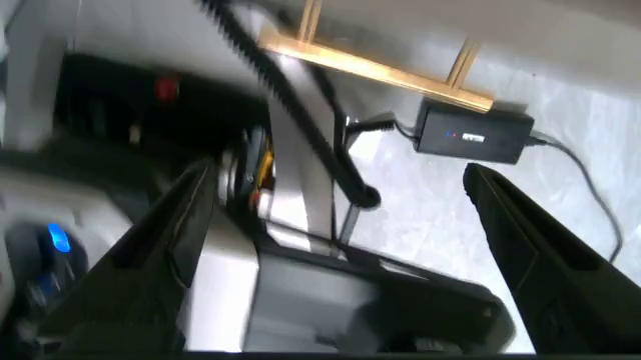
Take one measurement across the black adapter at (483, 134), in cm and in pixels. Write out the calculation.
True size ~ 24.5 cm
Opposite edges: (416, 125), (529, 141)
Apparent size = sqrt((529 - 416)**2 + (141 - 125)**2) = 114 px
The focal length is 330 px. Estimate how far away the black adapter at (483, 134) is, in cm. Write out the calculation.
Depth = focal length * true size / apparent size = 330 * 24.5 / 114 = 70.9 cm
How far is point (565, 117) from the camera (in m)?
0.670
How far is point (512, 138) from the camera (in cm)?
68.5
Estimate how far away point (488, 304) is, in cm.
27.5
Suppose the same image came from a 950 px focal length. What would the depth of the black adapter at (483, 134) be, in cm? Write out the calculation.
Depth = focal length * true size / apparent size = 950 * 24.5 / 114 = 204.2 cm
